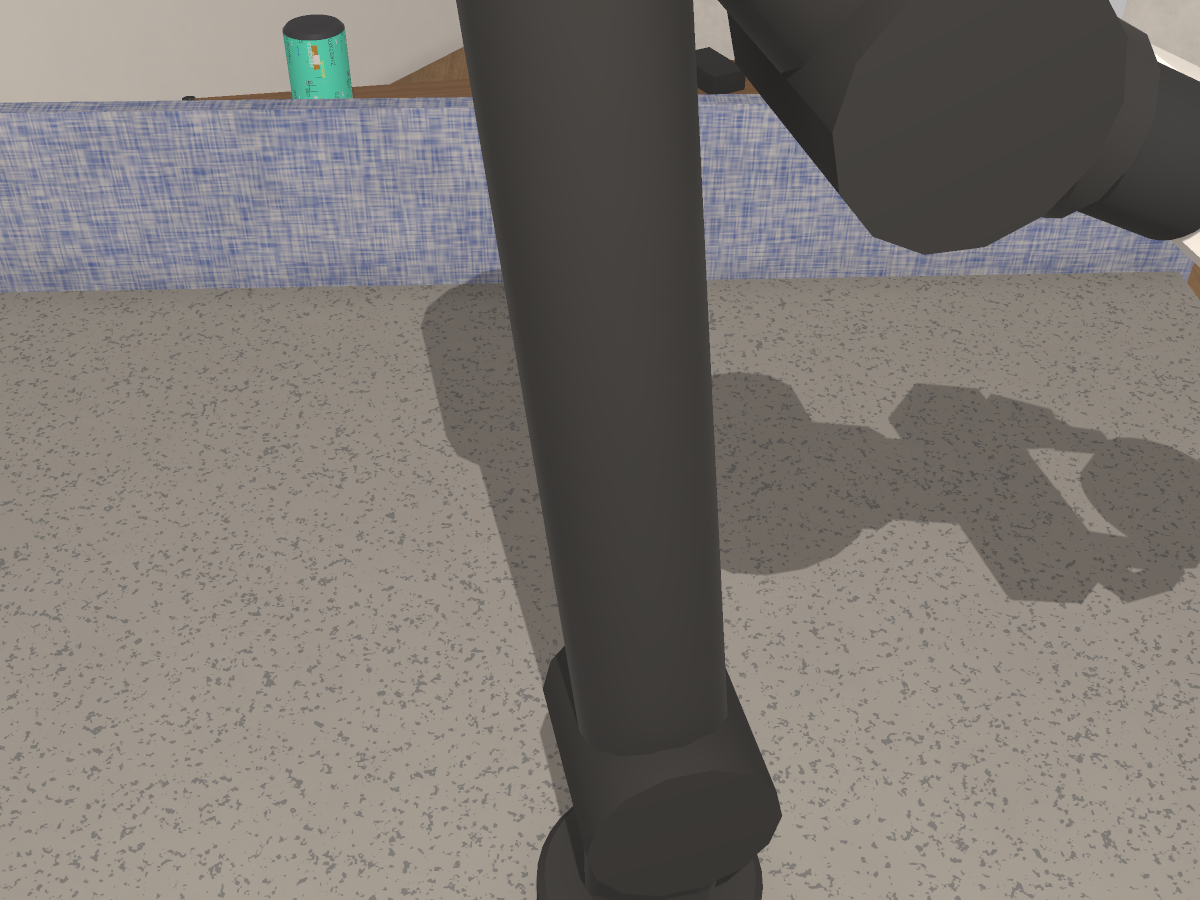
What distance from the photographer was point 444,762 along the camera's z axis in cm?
75.0

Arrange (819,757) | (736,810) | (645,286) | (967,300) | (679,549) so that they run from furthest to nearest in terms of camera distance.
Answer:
(967,300) > (819,757) > (736,810) > (679,549) > (645,286)

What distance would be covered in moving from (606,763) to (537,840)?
0.597 feet

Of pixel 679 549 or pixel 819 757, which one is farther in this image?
pixel 819 757

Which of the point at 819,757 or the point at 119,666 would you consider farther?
the point at 119,666

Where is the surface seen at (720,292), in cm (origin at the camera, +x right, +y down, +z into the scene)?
(10.7, -13.9, 114.8)

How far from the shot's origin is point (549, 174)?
1.213 ft

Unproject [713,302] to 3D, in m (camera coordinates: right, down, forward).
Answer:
(0.099, -0.129, 1.135)

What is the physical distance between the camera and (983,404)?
1.023m

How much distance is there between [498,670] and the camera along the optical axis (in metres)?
0.804

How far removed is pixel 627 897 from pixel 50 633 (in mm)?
430

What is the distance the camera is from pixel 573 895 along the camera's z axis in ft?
2.115

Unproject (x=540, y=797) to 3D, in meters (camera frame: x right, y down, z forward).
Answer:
(-0.034, 0.196, 0.732)

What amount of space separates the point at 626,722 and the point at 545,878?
0.537 feet

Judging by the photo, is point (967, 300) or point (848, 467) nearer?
point (848, 467)

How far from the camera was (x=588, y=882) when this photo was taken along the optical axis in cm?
64.2

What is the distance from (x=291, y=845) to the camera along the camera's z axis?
0.706 metres

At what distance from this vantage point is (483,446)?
3.202 feet

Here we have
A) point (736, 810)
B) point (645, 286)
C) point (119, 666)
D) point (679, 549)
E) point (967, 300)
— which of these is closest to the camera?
point (645, 286)

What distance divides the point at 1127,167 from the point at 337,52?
113.7 cm

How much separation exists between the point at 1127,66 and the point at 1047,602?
0.528 m

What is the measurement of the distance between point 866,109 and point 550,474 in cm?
17.2

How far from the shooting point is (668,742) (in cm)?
53.9
